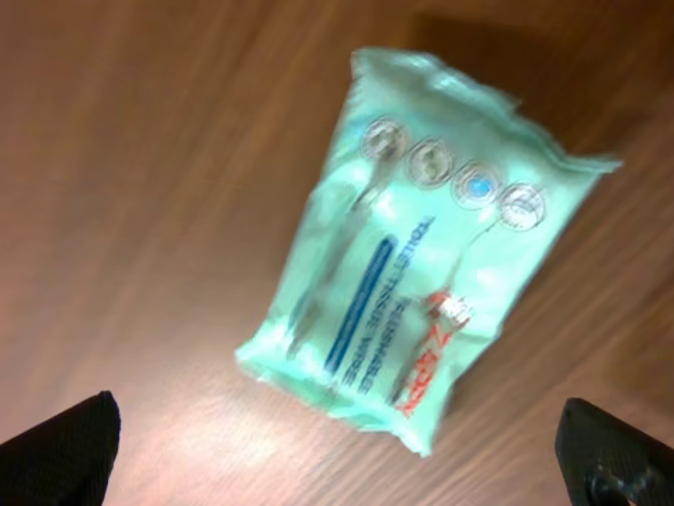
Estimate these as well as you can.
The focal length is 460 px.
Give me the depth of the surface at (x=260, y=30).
Depth: 18.2 centimetres.
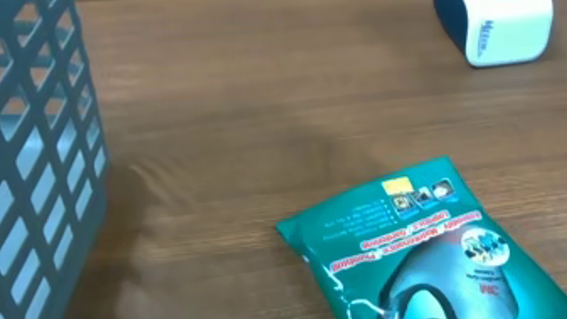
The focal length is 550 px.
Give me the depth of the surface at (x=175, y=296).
Depth: 34.0 centimetres.
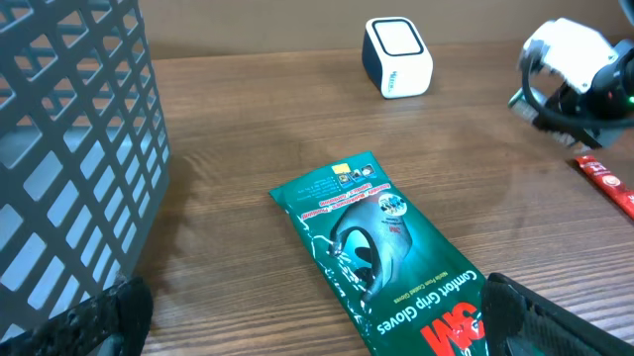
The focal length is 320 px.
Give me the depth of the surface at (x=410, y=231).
Depth: 32.9 centimetres.
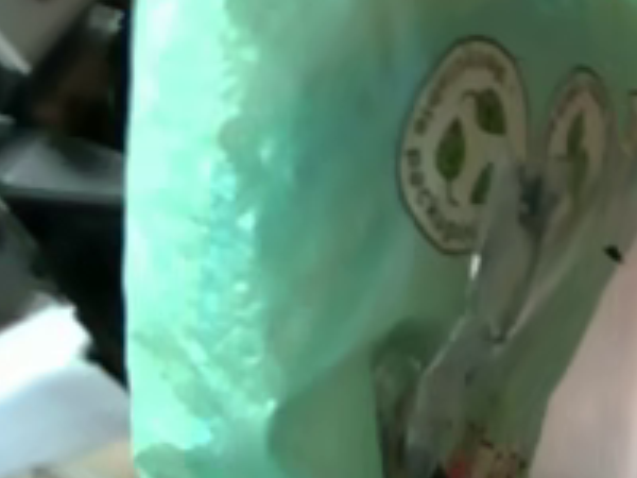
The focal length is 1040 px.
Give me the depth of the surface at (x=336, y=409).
Depth: 6.8 centimetres.
